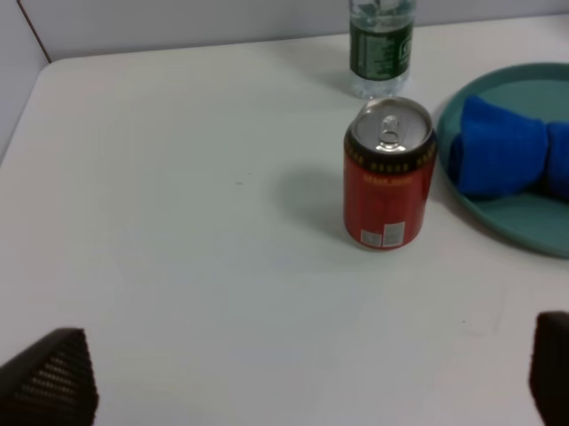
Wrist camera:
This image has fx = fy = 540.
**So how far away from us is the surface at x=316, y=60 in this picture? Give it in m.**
0.658m

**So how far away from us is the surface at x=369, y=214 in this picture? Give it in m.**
0.427m

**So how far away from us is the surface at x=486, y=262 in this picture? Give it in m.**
0.451m

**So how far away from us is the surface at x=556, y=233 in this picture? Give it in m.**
0.463m

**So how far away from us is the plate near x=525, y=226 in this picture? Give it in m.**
0.470m

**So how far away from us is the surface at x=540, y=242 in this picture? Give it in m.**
0.444m

